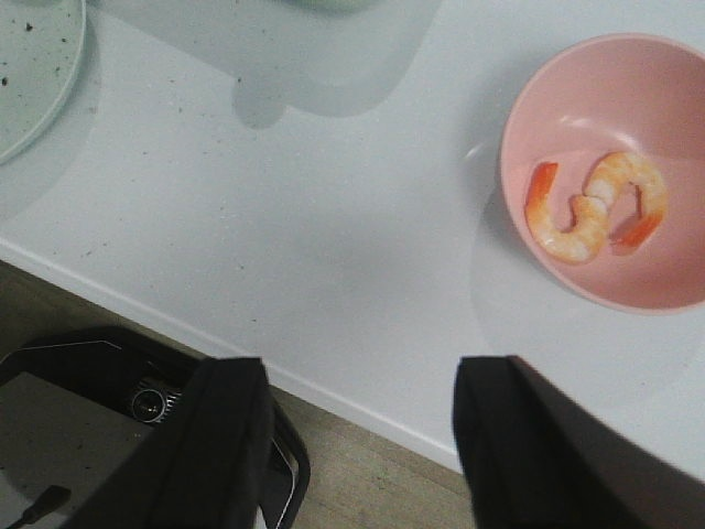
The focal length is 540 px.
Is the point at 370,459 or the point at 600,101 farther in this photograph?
the point at 370,459

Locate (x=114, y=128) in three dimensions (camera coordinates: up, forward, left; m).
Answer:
(0.068, 0.296, 0.132)

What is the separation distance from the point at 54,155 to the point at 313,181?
138 millimetres

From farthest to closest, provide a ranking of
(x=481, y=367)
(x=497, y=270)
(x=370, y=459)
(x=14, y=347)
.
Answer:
(x=14, y=347)
(x=370, y=459)
(x=497, y=270)
(x=481, y=367)

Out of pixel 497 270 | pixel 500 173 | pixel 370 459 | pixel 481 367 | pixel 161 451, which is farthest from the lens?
pixel 370 459

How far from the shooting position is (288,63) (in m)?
0.312

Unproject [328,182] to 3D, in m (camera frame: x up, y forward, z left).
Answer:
(0.040, 0.301, 0.016)

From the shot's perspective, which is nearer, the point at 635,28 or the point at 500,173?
the point at 500,173

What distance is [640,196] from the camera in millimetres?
287

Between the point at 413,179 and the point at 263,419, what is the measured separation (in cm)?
22.2

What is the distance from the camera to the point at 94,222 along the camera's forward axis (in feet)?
0.940

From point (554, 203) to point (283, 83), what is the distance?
0.165m

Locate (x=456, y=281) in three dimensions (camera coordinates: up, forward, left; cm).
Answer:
(-1.6, 29.6, -5.5)

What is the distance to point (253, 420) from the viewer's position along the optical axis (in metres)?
0.092

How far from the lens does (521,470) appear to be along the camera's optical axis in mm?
79

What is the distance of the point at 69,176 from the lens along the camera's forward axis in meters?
0.289

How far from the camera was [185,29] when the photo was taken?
311mm

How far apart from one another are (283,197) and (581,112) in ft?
0.541

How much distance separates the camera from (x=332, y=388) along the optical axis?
281 millimetres

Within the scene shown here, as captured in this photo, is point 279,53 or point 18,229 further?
point 279,53

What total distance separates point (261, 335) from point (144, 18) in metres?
0.192

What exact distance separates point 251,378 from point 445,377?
0.203 m

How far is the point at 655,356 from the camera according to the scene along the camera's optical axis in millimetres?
295
